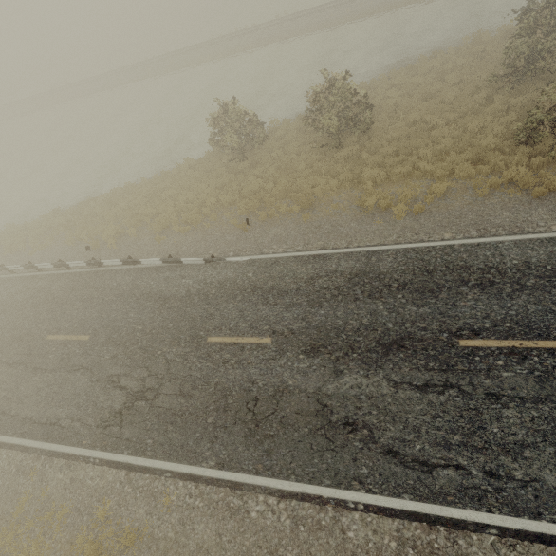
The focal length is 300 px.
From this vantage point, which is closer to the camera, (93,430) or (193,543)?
(193,543)

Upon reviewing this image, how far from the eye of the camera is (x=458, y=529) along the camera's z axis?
6240mm

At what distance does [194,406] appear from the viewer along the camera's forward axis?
351 inches

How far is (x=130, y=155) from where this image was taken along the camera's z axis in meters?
23.2

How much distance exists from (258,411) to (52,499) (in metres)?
6.48

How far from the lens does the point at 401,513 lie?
21.4 ft

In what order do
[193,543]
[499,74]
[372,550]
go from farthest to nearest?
[499,74] > [193,543] > [372,550]

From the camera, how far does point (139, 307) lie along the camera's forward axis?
11873 mm

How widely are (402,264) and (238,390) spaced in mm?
6535

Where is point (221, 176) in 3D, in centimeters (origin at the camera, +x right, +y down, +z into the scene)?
(-315, -566, 1663)

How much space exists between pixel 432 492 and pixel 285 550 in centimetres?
340

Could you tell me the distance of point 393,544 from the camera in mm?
6371

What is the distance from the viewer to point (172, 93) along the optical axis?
29924 millimetres

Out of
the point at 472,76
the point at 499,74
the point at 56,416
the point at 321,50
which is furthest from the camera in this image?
the point at 321,50

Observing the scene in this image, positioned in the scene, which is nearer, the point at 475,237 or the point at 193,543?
the point at 193,543

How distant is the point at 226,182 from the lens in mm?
16277

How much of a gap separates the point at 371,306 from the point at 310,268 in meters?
2.63

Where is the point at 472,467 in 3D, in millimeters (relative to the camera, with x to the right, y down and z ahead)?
(4100, 4003, 6625)

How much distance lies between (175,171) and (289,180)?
26.0 feet

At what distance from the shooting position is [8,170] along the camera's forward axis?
29460mm

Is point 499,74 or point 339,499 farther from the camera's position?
point 499,74

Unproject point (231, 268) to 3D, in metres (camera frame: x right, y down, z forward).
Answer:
(-1.88, -0.37, 11.98)
